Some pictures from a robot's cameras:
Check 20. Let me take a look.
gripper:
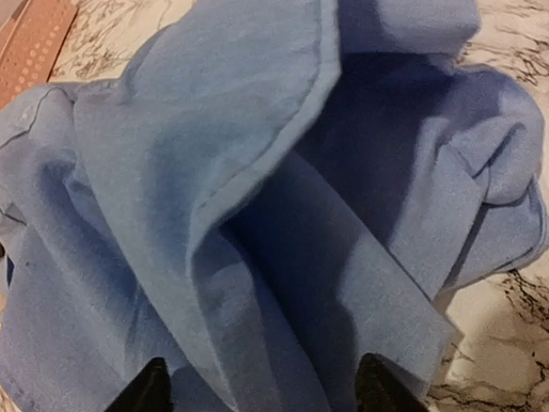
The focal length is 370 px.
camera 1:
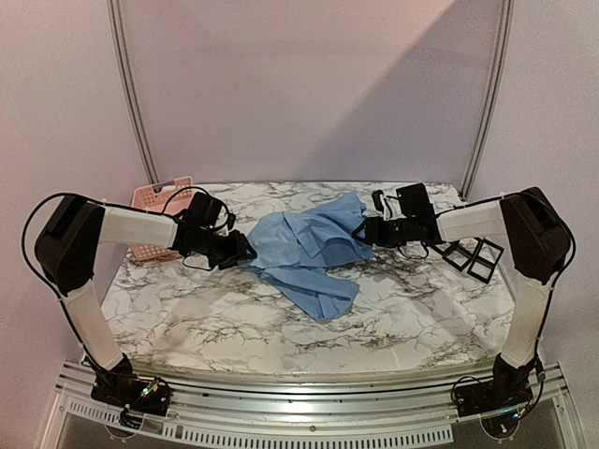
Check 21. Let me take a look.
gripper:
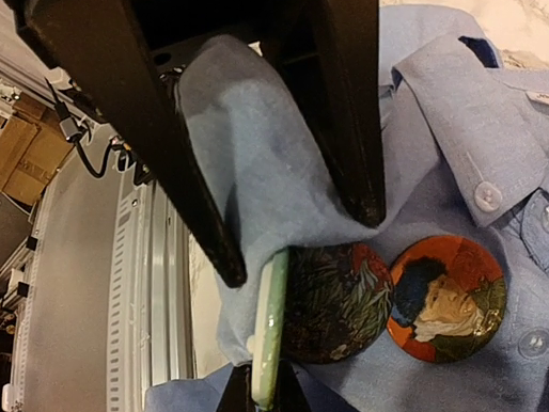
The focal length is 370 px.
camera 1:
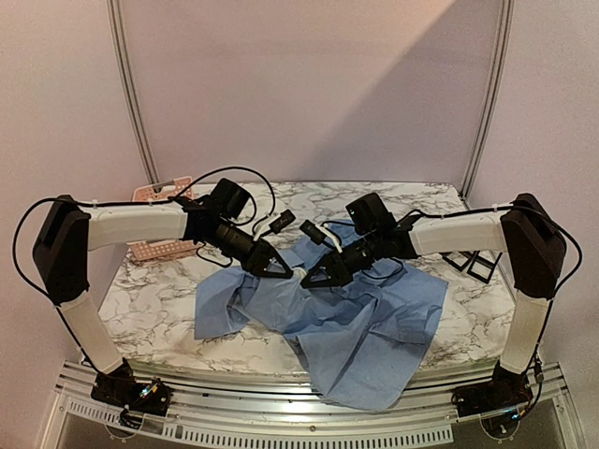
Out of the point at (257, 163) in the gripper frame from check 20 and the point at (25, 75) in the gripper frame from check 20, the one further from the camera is the point at (25, 75) in the gripper frame from check 20.
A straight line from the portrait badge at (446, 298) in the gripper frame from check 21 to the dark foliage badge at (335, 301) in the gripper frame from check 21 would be 4 centimetres long.
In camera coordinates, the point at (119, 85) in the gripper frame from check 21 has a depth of 6 centimetres.
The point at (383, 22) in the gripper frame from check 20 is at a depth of 9 centimetres.
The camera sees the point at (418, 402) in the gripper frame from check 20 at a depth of 7 centimetres.
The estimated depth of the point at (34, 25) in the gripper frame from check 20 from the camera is 39 centimetres.
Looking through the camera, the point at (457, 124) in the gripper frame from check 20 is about 11 centimetres away.
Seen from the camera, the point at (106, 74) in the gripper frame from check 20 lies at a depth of 32 centimetres.
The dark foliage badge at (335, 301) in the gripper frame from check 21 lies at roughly 11 centimetres from the camera.
